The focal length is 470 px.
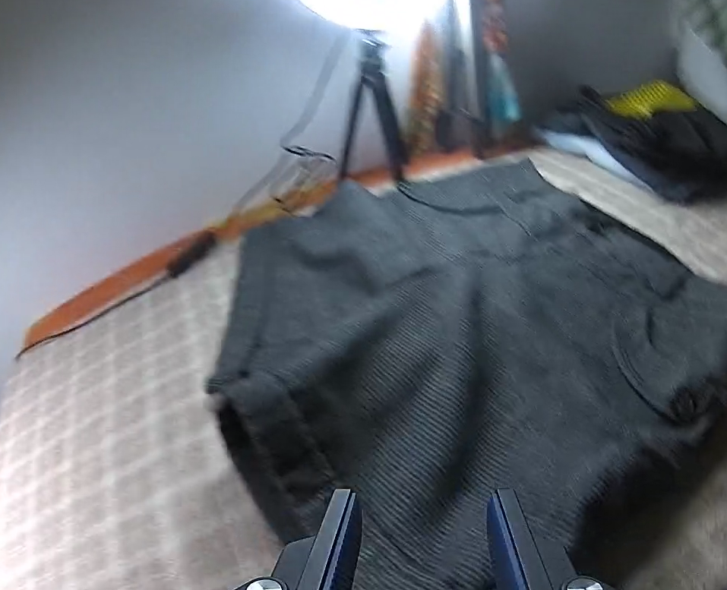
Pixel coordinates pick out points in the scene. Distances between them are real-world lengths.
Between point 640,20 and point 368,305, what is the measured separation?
73.3 cm

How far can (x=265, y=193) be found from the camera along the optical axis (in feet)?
1.812

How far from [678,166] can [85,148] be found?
2.070 feet

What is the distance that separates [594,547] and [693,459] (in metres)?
0.085

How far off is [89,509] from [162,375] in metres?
0.125

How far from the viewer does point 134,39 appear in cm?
39.1

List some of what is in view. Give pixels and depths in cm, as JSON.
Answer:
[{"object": "tripod", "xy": [384, 116], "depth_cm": 49.0}, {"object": "plaid-covered bed", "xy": [115, 455], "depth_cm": 27.8}]

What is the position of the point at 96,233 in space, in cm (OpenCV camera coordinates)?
(-31.3, -8.5, 47.8)

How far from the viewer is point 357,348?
29.3 centimetres

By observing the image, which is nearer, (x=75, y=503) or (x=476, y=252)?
(x=75, y=503)

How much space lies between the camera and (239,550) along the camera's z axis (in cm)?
21.3

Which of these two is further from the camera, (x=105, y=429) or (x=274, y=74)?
(x=274, y=74)

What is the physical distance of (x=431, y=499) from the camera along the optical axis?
20.2 centimetres

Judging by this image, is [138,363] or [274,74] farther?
[274,74]

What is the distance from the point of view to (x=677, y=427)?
206 millimetres

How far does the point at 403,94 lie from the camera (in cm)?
55.3

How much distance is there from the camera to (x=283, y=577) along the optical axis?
7.7cm

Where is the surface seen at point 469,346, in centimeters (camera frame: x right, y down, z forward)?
(6.5, 3.1, 28.1)
